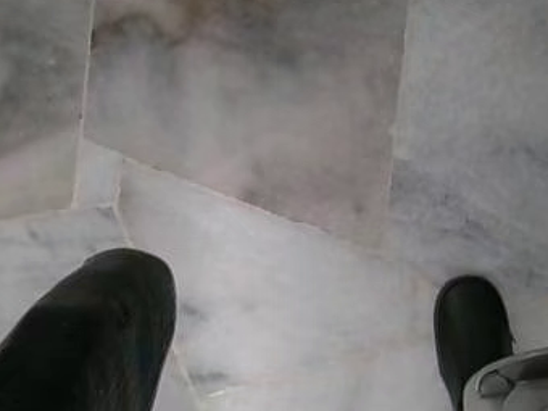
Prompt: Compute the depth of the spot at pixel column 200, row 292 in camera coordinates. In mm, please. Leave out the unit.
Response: 655

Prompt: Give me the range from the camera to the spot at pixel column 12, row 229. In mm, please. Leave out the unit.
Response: 688

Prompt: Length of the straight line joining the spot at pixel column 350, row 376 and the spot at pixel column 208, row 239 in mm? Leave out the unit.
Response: 194

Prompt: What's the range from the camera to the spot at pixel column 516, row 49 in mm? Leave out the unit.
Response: 603

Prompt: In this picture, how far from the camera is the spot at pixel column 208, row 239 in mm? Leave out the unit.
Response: 653

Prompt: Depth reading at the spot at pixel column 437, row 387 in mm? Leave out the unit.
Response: 617

